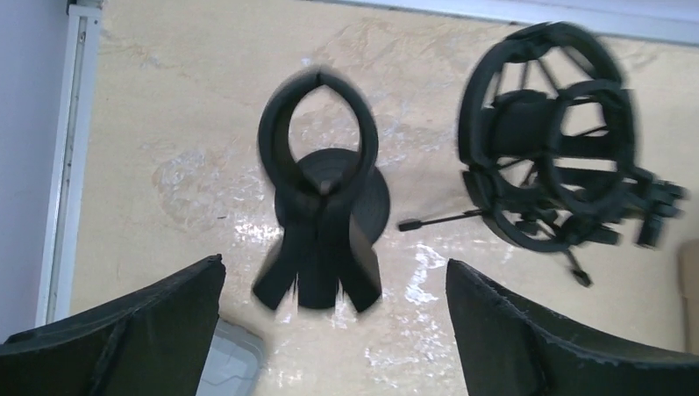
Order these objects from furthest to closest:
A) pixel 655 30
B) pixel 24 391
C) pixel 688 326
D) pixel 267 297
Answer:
pixel 655 30
pixel 688 326
pixel 267 297
pixel 24 391

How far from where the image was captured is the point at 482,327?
0.103 meters

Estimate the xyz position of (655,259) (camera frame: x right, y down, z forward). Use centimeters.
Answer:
(31.8, 6.4, 38.1)

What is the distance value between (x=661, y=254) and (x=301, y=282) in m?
0.413

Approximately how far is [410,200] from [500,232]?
0.225m

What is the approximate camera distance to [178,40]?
0.380 meters

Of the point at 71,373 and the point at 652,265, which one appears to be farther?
the point at 652,265

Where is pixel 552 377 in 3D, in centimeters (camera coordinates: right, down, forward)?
(3.7, 3.3, 6.7)

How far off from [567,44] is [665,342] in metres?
0.392

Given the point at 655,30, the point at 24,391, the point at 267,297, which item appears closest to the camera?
the point at 24,391

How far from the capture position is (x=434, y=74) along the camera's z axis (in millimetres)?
382

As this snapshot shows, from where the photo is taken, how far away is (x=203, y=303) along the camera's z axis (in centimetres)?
12.5

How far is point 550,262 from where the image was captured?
1.246 feet

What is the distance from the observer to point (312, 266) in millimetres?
150

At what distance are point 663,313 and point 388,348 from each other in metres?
0.289

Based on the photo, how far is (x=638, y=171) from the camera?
0.180m

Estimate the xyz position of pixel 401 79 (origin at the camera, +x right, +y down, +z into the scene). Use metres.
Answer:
(0.052, -0.119, 0.382)

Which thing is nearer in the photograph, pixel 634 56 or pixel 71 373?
pixel 71 373

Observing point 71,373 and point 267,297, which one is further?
point 267,297

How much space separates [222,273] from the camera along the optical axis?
0.474ft

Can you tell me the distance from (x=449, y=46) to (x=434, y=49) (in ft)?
0.052

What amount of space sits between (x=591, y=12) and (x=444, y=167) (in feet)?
0.747

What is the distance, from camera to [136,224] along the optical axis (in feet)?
1.234
